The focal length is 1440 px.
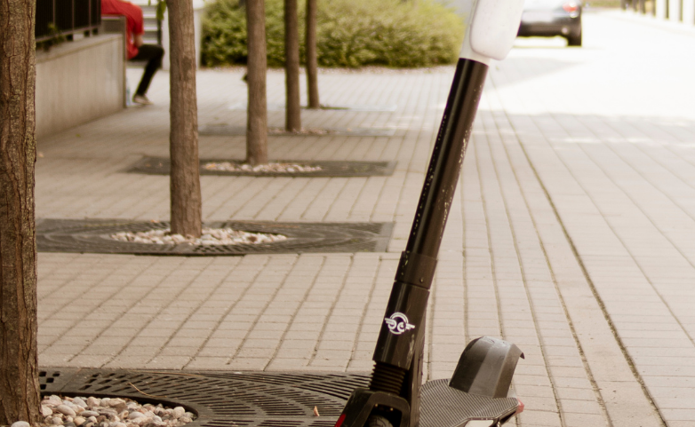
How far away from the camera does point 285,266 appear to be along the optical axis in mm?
8212

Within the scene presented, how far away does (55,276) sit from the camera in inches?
312

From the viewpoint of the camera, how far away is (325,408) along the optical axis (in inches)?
206

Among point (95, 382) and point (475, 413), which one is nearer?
point (475, 413)

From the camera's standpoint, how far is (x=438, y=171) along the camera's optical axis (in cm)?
406

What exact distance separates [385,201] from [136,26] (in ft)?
32.3

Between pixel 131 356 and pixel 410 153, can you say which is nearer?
pixel 131 356

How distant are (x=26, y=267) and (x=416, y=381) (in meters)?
1.50

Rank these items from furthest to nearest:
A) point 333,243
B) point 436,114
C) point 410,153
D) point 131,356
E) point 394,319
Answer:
point 436,114, point 410,153, point 333,243, point 131,356, point 394,319

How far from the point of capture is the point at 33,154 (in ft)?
16.2

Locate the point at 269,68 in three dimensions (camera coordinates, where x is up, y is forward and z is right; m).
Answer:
(2.67, 26.68, -1.43)

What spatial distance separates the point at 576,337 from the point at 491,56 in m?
2.71

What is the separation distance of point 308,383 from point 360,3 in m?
22.6

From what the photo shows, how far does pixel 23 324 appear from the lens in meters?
4.92

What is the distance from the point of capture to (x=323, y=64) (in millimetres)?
27778

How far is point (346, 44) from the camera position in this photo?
1084 inches

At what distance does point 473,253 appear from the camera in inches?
341

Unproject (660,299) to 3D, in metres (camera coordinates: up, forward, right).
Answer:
(-0.44, 7.29, 1.60)

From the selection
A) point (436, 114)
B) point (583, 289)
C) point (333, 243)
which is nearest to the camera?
point (583, 289)

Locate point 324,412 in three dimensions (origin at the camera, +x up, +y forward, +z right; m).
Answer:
(-0.71, 5.18, -0.08)

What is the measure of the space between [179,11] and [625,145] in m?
7.15

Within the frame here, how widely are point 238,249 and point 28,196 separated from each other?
382cm

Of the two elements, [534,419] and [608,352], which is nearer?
[534,419]
